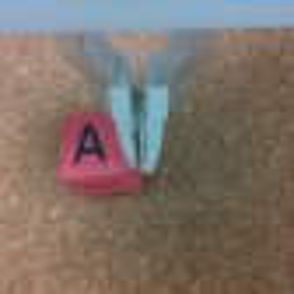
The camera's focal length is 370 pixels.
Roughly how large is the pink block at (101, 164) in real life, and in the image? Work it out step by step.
True span ~ 4.3 cm
Edge pixels: (101, 113), (101, 194)
Apparent span = 194 - 113 = 81 px
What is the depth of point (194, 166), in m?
0.213
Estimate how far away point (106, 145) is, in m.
0.173
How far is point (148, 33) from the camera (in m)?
0.248
